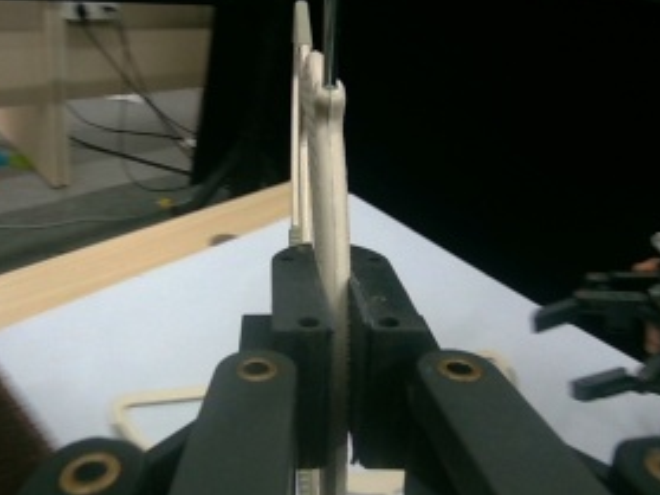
Input: which one is more distant point (20, 74) or point (299, 384)
Output: Point (20, 74).
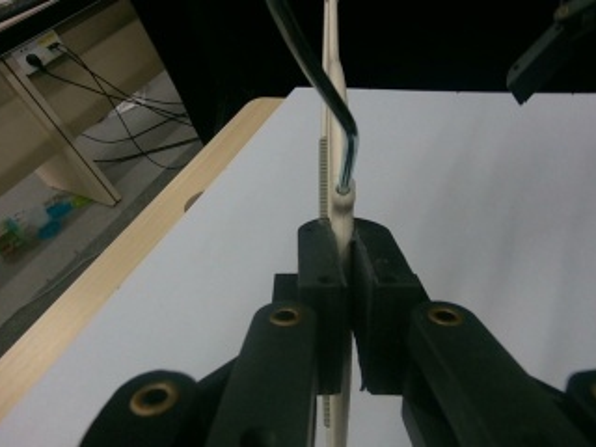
Input: which one is more distant point (403, 112) or point (585, 278)
Output: Point (403, 112).
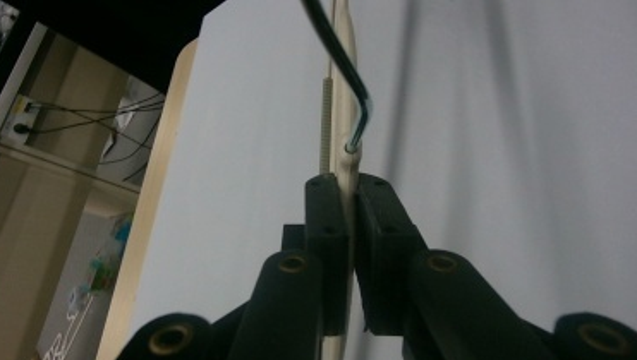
Input: which one is more distant point (272, 90) or point (464, 203)
Output: Point (272, 90).
